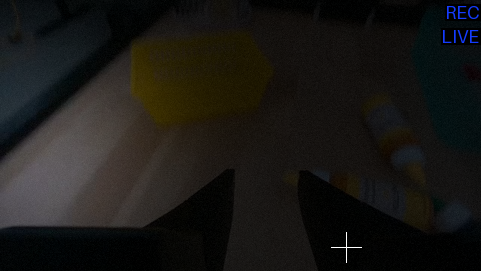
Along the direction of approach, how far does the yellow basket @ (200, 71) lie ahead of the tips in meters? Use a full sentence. Ignoring sideways offset, the yellow basket @ (200, 71) is ahead of the fingertips along the gripper's axis by 0.262 metres.
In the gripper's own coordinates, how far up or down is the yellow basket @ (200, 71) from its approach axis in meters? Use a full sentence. The tool-frame vertical offset from the gripper line to the yellow basket @ (200, 71) comes out to 0.025 metres up.
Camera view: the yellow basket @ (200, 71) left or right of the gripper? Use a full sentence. Relative to my fingers, the yellow basket @ (200, 71) is on my left.
